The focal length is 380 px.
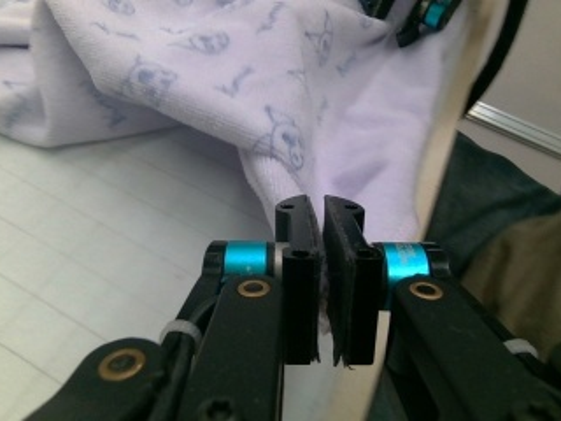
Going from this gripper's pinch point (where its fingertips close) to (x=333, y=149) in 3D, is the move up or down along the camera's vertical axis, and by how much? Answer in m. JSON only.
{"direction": "up", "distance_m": 0.039}

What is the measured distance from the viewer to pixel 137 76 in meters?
0.155

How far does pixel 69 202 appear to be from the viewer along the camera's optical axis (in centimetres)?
17.4

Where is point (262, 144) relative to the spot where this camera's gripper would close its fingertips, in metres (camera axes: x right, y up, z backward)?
(-0.017, 0.032, -0.033)

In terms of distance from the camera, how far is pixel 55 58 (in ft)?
0.562

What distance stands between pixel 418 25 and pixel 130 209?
0.724 ft

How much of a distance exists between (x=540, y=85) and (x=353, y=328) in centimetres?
134.6

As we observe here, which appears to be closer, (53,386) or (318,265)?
(318,265)

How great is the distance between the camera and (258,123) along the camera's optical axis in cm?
14.7

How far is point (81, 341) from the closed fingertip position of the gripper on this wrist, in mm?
99

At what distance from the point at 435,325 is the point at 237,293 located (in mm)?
35

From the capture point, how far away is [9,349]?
13.8 cm

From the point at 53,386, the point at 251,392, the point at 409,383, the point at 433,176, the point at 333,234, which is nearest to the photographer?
the point at 251,392

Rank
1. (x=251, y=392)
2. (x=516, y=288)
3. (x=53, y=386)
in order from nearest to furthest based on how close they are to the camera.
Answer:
(x=251, y=392)
(x=53, y=386)
(x=516, y=288)

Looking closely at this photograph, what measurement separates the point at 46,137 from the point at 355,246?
173 millimetres

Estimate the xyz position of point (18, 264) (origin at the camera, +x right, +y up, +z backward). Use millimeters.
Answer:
(-109, -22, -156)

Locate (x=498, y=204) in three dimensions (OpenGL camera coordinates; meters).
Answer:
(0.189, 0.005, -0.328)

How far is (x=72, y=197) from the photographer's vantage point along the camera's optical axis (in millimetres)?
175

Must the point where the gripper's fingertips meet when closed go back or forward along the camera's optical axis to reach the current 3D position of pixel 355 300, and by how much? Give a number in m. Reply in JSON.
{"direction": "back", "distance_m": 0.034}

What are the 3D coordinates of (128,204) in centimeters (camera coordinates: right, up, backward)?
(-7.1, 0.3, -17.6)

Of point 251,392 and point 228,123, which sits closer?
point 251,392

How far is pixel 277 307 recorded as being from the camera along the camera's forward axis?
0.066 m

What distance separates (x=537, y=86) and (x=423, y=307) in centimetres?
134.7

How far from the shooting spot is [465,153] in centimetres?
35.9

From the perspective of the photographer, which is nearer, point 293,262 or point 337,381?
point 293,262

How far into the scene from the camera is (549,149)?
3.899 ft

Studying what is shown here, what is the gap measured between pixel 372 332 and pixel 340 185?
11.9cm
